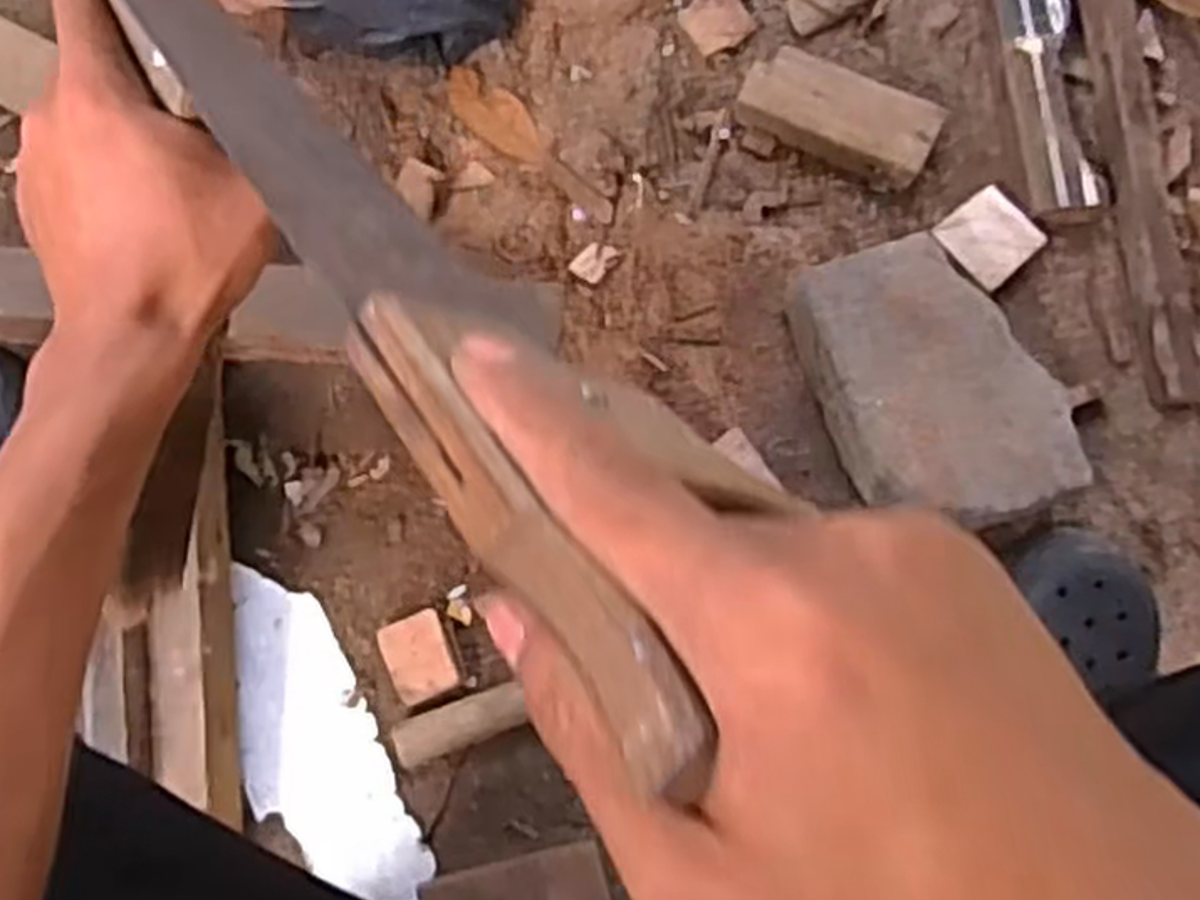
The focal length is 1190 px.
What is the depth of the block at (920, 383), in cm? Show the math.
Opposite edges: (891, 241), (1009, 533)
True size ~ 21.4 cm
Size in pixels = sqrt((1009 - 891)**2 + (533 - 241)**2) = 315 px
Depth = focal length * true size / size in pixels = 1190 * 21.4 / 315 = 80.8 cm
